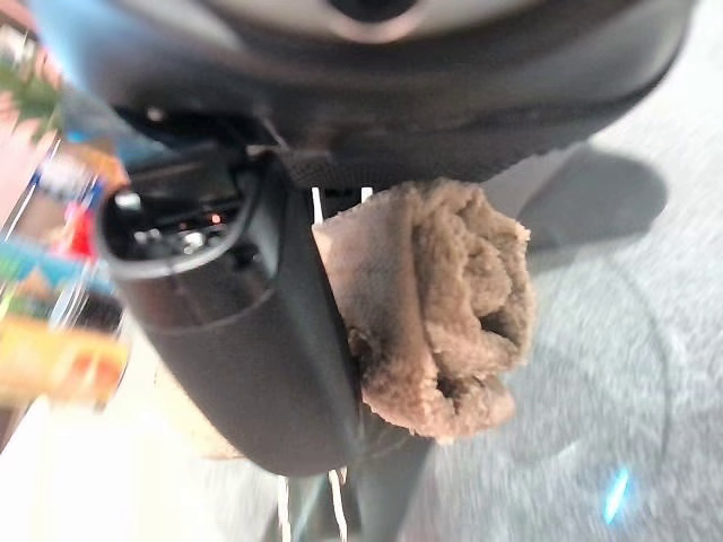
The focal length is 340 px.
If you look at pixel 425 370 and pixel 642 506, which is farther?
pixel 642 506

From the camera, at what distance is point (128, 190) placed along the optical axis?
5.6 cm

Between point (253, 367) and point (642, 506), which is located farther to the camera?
point (642, 506)

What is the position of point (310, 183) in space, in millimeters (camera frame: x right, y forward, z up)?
(-11, 78, 22)

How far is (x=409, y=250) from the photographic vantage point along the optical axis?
0.232 feet

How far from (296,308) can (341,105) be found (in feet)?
0.12

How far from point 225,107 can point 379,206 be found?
3.4 centimetres

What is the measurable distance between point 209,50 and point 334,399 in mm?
62

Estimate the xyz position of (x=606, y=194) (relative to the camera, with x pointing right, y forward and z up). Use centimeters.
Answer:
(11.5, 16.0, 4.0)

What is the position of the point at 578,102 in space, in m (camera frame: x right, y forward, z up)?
(0.033, 0.053, 0.027)

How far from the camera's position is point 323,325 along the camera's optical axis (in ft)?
0.23

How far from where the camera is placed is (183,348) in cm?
6.1

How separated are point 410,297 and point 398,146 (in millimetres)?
29

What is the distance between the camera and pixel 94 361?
1.203 ft

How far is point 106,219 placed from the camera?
0.06 m

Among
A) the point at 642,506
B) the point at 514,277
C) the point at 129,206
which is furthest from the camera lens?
the point at 642,506

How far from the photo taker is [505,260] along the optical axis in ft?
0.25

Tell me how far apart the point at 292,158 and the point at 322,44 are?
2.4 centimetres

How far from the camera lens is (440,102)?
0.05 meters

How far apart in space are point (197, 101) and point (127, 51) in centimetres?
1.0

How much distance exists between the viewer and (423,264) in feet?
0.23

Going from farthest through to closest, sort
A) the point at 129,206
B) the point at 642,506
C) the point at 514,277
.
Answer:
1. the point at 642,506
2. the point at 514,277
3. the point at 129,206
